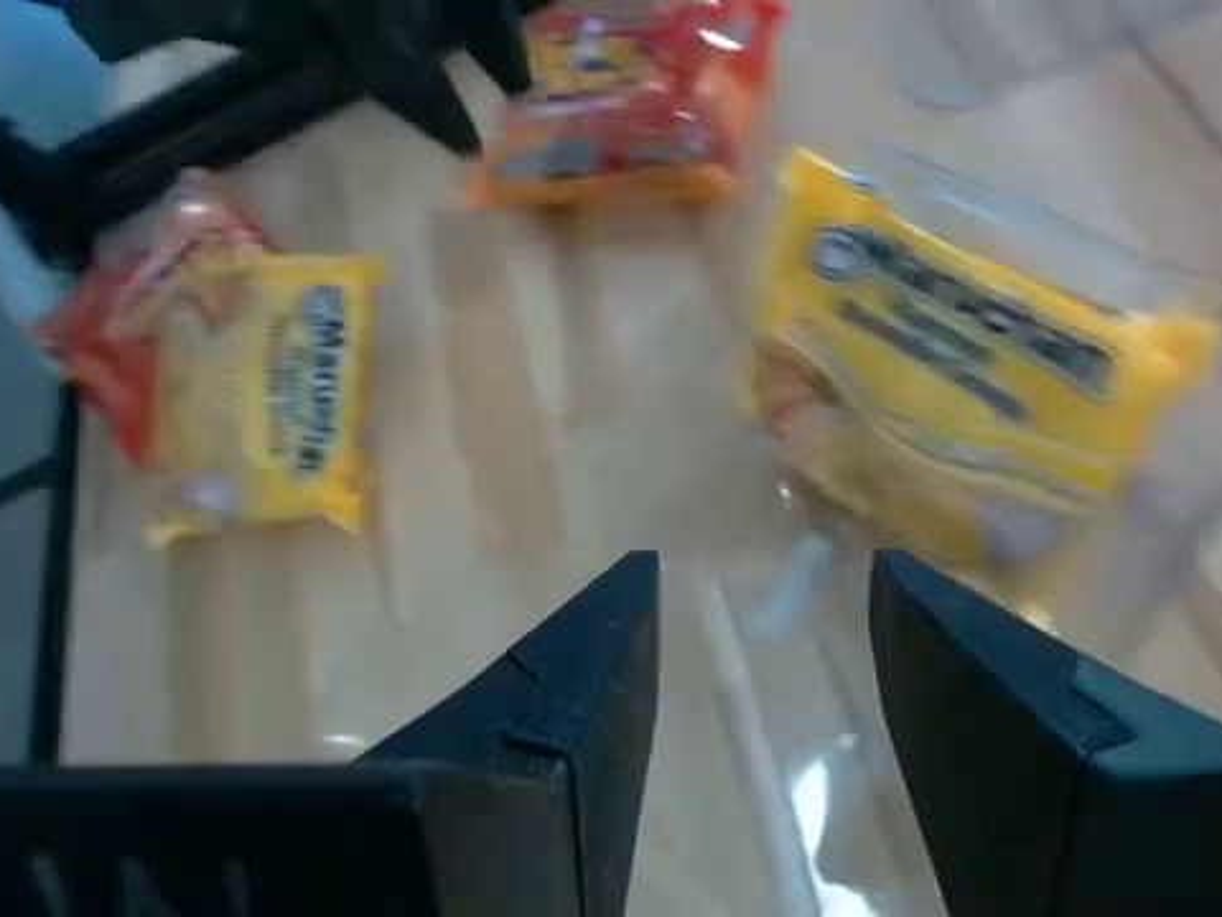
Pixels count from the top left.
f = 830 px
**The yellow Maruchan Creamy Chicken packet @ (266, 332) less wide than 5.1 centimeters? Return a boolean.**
false

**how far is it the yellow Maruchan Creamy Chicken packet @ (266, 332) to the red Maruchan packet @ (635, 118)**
19.8 centimeters

